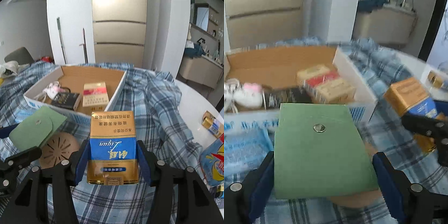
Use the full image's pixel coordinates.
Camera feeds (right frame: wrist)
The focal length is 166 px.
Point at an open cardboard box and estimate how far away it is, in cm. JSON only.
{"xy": [232, 124], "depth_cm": 17.5}
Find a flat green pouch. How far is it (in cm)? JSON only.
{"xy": [321, 171], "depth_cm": 10.6}
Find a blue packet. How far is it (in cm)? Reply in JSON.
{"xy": [234, 155], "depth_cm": 14.3}
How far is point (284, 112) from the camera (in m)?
0.145
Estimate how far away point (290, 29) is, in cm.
104.5
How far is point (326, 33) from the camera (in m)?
1.304
